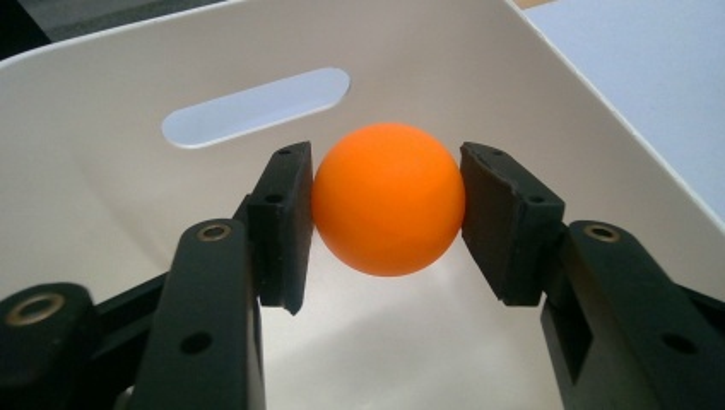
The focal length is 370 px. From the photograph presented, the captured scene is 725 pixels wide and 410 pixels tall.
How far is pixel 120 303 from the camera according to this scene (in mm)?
70

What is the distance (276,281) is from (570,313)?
0.063 metres

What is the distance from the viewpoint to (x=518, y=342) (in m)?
0.214

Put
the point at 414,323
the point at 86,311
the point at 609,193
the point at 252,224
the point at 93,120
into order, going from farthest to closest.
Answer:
the point at 414,323
the point at 93,120
the point at 609,193
the point at 252,224
the point at 86,311

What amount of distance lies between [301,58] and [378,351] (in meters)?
0.160

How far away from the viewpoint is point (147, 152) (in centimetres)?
15.9

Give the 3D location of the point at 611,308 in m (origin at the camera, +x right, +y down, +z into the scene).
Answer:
(0.039, 0.016, 0.058)

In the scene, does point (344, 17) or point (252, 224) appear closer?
point (252, 224)

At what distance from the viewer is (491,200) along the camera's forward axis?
0.300 ft

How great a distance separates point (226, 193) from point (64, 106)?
0.280 ft

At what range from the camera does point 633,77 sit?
311 mm

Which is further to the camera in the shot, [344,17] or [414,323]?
[414,323]

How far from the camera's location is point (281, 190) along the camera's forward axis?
0.085 metres

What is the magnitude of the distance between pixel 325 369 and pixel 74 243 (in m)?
0.138

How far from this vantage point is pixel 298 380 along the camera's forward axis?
0.668ft

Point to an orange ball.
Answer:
(389, 200)

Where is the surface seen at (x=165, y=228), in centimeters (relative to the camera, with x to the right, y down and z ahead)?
(-10.7, 1.2, 20.1)

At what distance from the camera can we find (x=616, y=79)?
0.309 m
